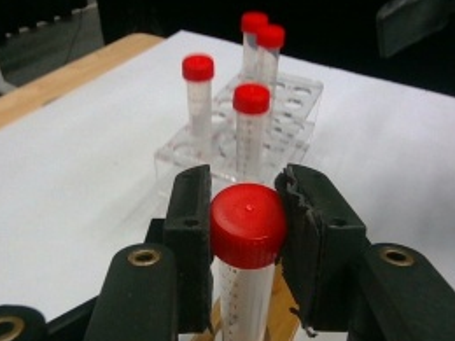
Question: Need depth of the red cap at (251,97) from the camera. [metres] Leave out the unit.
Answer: 0.212

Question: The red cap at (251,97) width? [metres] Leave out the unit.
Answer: 0.020

